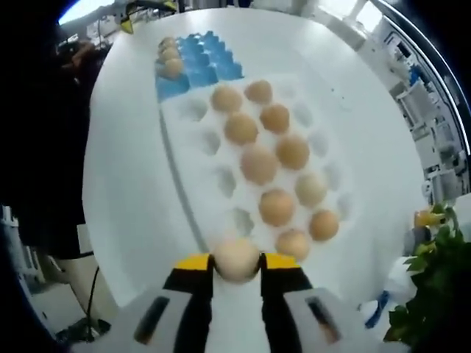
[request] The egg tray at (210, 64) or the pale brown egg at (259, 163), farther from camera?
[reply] The egg tray is deeper.
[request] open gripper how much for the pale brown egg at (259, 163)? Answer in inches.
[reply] Best guess: 1.7 in.
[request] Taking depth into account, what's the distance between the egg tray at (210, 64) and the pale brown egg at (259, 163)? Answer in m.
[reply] Around 0.203 m, point to point.
